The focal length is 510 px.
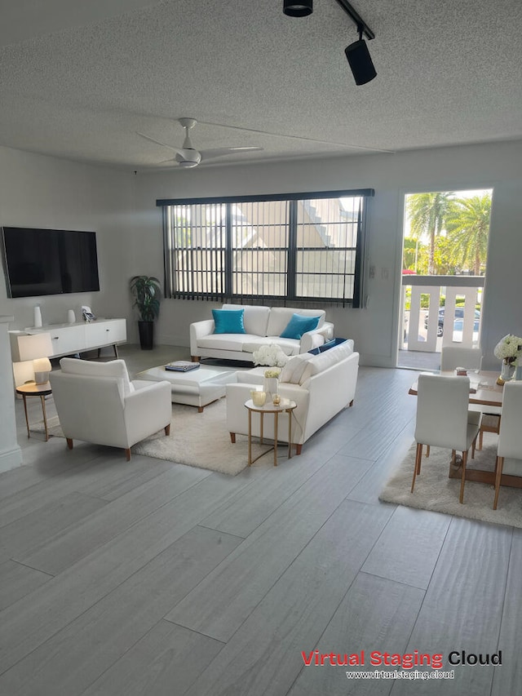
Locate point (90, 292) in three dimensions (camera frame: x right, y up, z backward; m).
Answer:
(-2.74, 0.89, -8.10)

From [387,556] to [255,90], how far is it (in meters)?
3.71

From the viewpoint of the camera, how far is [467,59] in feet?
11.7

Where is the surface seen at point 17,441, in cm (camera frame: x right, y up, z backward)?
(-201, -77, -417)

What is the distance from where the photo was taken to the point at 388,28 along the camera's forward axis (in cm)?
313

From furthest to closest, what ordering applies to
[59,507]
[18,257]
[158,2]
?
1. [18,257]
2. [59,507]
3. [158,2]

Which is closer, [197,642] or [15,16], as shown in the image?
[197,642]

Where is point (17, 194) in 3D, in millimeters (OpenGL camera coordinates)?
(-3314, 2087, -6883)

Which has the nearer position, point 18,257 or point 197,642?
point 197,642

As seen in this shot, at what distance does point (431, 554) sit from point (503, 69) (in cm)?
347

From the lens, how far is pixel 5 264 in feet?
22.0

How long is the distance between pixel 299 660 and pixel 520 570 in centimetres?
129

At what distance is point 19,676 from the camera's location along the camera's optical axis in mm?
1906

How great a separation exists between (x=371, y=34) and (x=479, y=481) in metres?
3.05

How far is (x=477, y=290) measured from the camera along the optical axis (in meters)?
8.29

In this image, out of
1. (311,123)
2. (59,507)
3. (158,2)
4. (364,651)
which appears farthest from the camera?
(311,123)

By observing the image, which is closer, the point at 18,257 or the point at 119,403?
the point at 119,403

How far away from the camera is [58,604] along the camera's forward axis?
90.7 inches

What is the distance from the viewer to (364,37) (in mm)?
3275

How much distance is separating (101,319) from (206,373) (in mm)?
3037

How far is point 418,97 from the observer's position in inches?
175

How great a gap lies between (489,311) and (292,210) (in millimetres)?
3174

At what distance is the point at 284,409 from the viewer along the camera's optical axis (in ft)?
12.4
